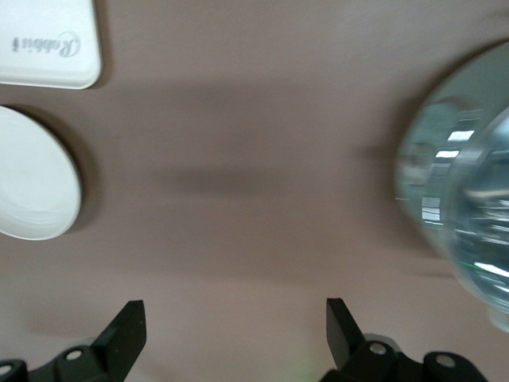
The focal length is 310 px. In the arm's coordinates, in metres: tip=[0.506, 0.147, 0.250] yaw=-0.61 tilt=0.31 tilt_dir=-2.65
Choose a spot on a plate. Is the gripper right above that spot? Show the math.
Plate: at (31, 184)
Where the gripper would land: (273, 165)
Error right in the picture ~ -0.353 m
Error up in the picture ~ -0.041 m
Picture right, in the arm's axes = (cos(yaw), sin(yaw)) = (cos(-0.61), sin(-0.61)) = (0.820, -0.573)
Picture up, in the arm's axes = (-sin(yaw), cos(yaw)) = (0.573, 0.820)
Move = error right * picture right + error up * picture up = -0.353 * (0.820, -0.573) + (-0.041) * (0.573, 0.820) = (-0.313, 0.169) m
New position = tip + move = (0.506, 0.147) + (-0.313, 0.169) = (0.193, 0.316) m
Distance to move = sqrt((-0.313)**2 + 0.169**2) = 0.356 m
Lined up (within 0.02 m)? 0.356 >= 0.02, so no
